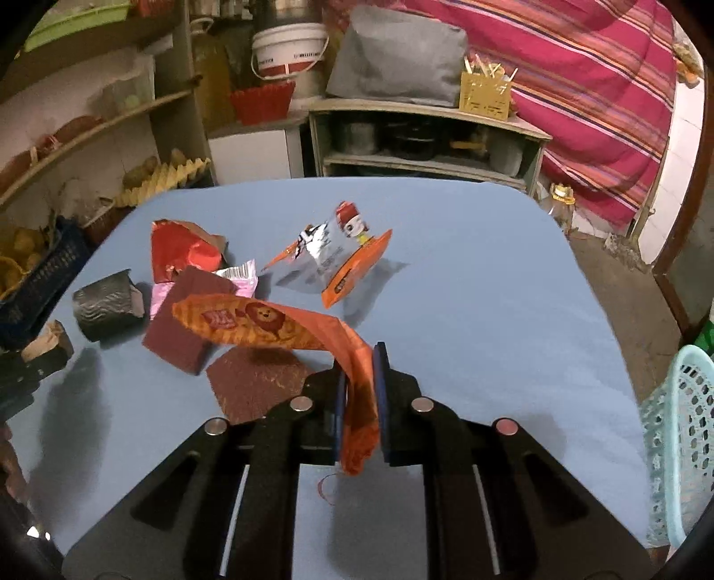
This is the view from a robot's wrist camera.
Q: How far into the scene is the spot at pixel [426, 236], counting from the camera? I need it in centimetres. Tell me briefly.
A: 28.0 cm, roughly.
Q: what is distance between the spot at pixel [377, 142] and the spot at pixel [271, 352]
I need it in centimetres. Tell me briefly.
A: About 89.4 cm apart.
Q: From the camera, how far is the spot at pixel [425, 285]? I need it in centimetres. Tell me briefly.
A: Depth: 23.1 cm.
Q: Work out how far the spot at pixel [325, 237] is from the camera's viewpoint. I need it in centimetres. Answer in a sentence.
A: The spot at pixel [325, 237] sits about 18.5 cm away.
